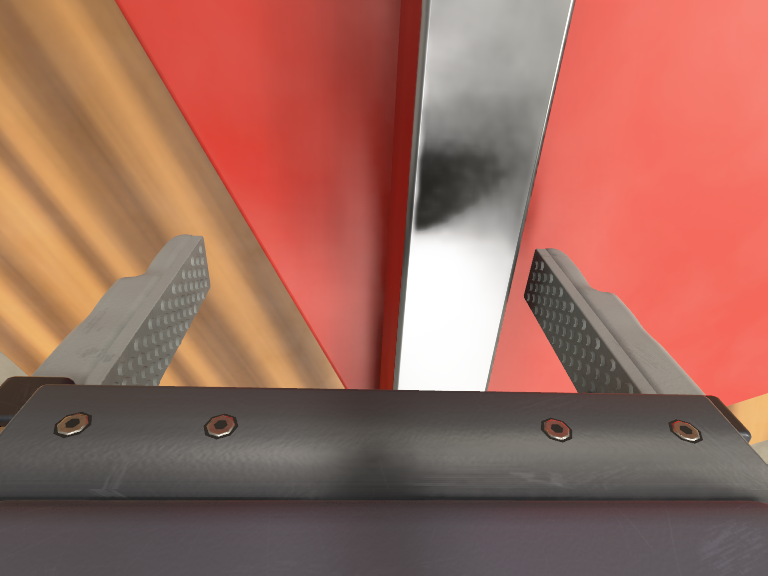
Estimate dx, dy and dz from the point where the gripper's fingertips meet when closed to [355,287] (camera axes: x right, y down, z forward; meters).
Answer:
(-0.007, 0.007, 0.022)

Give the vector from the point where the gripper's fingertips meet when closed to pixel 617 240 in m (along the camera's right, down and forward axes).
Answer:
(0.097, -0.012, 0.024)

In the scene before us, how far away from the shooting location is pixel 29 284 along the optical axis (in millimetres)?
300

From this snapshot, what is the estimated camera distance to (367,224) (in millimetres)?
172

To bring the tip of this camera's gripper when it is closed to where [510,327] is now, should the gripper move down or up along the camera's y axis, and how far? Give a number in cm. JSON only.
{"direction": "down", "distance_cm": 2.4}

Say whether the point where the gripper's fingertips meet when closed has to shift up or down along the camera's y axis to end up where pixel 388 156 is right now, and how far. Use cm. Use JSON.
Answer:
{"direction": "up", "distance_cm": 3.7}

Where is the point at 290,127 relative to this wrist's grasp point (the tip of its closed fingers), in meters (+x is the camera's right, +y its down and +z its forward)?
(-0.026, -0.044, -0.013)

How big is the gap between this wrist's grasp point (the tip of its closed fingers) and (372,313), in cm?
3.5

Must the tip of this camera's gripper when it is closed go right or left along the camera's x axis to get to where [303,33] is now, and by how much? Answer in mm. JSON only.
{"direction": "left", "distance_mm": 19}

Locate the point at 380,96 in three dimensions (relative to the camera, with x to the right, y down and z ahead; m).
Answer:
(-0.001, -0.060, 0.148)

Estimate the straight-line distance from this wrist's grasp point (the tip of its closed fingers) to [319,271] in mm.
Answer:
26

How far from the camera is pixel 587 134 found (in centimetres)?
16.2

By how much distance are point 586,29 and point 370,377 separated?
0.154m

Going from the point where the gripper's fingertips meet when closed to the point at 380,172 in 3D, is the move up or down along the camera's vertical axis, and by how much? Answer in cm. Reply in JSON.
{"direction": "up", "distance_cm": 3.2}

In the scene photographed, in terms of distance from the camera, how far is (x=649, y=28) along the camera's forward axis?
0.146 metres

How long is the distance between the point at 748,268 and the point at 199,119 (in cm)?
22.6

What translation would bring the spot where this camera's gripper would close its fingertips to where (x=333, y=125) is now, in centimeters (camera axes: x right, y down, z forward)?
(-1.2, -4.5, -1.2)

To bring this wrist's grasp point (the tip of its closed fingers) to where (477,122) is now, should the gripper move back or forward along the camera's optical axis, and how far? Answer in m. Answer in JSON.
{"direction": "back", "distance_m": 0.044}

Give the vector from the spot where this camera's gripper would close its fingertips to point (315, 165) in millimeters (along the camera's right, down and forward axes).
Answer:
(-19, -34, -6)
